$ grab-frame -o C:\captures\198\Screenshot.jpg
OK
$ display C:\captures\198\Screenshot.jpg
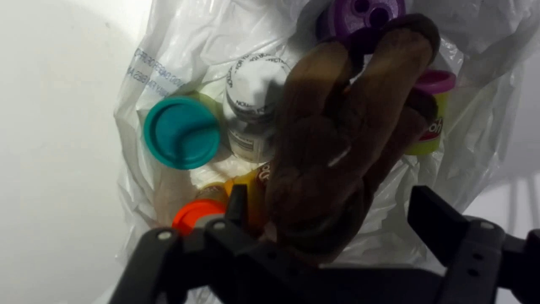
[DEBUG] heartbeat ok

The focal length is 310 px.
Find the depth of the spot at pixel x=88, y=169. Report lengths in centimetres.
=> About 27.7 cm
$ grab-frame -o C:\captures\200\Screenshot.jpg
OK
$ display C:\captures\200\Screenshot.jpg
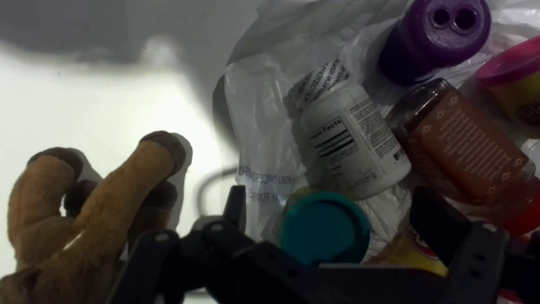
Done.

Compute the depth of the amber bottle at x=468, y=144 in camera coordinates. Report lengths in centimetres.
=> About 18.7 cm
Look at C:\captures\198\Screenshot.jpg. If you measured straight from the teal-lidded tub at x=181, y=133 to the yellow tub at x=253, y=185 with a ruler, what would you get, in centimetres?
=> About 6.9 cm
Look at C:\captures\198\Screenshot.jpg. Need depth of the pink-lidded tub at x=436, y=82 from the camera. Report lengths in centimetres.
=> About 20.9 cm
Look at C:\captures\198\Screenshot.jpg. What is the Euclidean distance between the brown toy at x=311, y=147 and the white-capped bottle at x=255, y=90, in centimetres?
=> About 7.2 cm
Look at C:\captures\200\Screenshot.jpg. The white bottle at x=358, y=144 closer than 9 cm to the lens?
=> No
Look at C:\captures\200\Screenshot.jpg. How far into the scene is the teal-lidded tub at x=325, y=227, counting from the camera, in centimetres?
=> About 17.6 cm
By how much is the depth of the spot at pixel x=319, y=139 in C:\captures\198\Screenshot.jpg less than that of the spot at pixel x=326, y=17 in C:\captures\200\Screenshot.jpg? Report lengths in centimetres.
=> 4.8 cm
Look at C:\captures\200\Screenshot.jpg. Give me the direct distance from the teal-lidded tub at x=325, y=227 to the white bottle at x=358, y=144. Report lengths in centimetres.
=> About 5.2 cm
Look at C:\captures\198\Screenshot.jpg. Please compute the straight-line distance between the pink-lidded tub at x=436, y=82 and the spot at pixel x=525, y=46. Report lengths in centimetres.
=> About 6.1 cm
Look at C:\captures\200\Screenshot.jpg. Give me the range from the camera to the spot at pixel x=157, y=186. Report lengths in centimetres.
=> About 21.1 cm
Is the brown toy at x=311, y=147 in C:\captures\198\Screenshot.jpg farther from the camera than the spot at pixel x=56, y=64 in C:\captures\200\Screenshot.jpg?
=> No
